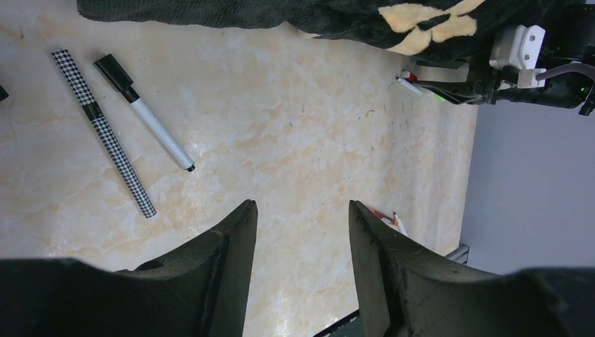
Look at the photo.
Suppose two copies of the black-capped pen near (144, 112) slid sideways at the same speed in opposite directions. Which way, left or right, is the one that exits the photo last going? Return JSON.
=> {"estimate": "right"}
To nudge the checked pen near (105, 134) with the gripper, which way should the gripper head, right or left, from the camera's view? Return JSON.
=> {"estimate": "left"}
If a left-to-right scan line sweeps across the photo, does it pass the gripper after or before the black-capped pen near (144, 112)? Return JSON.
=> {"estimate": "after"}
